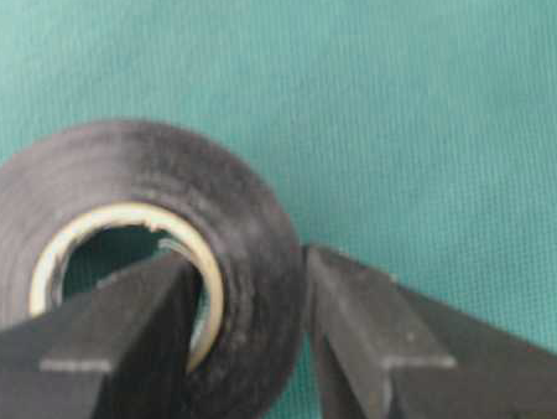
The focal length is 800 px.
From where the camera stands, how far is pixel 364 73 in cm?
18.2

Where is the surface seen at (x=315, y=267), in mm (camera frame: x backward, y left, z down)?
(-143, -6, 10)

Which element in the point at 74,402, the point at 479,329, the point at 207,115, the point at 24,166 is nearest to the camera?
the point at 74,402

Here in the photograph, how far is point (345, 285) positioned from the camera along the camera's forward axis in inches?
4.92

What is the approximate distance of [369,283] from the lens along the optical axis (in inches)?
4.97

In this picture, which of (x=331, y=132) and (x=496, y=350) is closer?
(x=496, y=350)

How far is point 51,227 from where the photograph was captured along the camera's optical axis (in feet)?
0.47

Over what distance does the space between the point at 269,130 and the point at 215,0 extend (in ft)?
0.10

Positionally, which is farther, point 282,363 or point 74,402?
point 282,363

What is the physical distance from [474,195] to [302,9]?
0.186ft

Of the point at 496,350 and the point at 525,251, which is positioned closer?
the point at 496,350

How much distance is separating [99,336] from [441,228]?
102 mm

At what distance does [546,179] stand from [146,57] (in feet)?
0.31

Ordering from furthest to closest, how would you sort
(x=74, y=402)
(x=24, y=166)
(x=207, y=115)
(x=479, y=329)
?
(x=207, y=115) > (x=24, y=166) > (x=479, y=329) > (x=74, y=402)

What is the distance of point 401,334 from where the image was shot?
4.01 inches

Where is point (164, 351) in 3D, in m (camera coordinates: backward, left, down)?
(-0.126, 0.018, 0.022)

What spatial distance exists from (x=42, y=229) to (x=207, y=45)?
0.191 ft

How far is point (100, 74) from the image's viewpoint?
0.568 feet

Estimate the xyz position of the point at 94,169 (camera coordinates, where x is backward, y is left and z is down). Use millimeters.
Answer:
(-146, 33, -7)

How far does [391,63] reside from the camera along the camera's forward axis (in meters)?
0.18

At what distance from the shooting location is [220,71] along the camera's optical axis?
6.98 inches

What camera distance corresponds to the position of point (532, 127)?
187 millimetres

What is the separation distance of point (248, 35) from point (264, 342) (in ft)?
0.23
